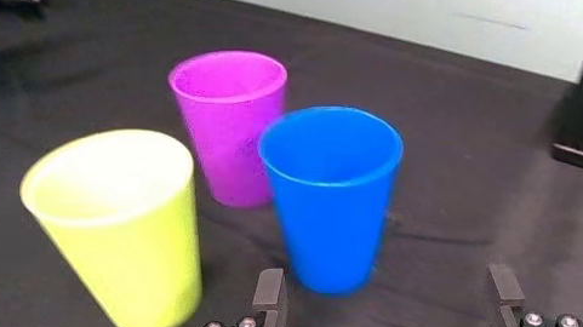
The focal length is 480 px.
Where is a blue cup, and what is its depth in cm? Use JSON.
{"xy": [329, 190], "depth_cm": 19.3}
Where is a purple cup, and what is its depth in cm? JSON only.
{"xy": [230, 122], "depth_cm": 25.3}
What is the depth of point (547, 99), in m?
0.433
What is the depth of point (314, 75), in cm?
45.9
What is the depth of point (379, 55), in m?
0.499
